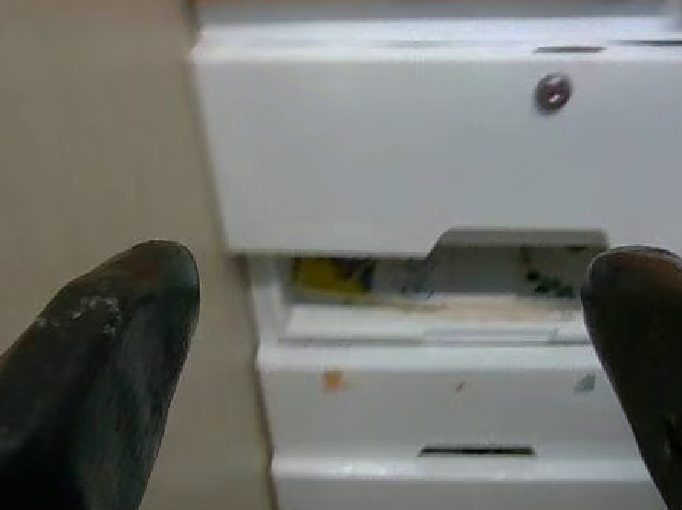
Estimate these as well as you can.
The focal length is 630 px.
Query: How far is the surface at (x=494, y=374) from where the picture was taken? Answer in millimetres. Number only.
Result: 533
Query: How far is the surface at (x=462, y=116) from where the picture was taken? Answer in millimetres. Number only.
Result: 358
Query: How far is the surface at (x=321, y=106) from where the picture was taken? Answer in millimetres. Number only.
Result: 358
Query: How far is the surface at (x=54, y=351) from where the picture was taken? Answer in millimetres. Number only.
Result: 63
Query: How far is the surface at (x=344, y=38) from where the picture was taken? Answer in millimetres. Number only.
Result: 344
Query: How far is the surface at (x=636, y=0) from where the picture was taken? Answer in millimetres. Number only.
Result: 331
